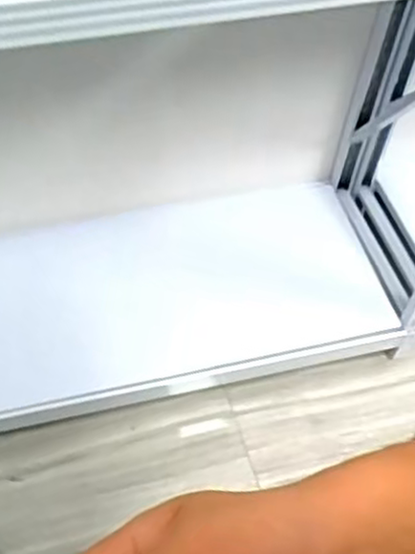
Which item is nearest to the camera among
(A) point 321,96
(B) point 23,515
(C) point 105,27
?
(C) point 105,27

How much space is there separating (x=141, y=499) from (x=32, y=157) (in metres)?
0.66

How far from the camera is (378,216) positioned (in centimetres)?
165.6

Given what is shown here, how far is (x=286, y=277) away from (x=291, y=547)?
1.39 meters

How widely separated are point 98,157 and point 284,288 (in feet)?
1.68

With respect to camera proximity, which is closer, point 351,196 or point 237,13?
point 237,13

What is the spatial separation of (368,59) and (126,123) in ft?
1.47

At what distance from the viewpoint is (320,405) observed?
1.47 m

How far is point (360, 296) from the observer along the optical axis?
65.27 inches

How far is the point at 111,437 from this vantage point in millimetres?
1385

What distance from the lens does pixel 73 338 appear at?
5.367 ft

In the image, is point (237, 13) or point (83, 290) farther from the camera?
point (83, 290)

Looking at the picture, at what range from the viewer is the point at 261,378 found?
1.47 meters

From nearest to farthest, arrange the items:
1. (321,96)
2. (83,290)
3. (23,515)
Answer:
(23,515), (321,96), (83,290)

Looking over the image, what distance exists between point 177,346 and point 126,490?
0.44m

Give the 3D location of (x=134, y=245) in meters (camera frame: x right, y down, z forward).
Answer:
(-0.155, -0.066, 1.574)

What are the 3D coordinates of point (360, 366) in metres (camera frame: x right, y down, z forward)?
(0.311, 0.183, 1.507)

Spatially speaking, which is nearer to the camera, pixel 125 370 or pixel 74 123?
pixel 74 123

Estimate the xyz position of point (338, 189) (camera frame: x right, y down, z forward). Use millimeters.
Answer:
(294, -194, 1672)

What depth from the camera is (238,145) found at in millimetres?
1509

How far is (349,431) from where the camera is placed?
1445 millimetres

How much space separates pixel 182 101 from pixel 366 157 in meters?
0.46

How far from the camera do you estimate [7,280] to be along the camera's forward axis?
1.52 meters
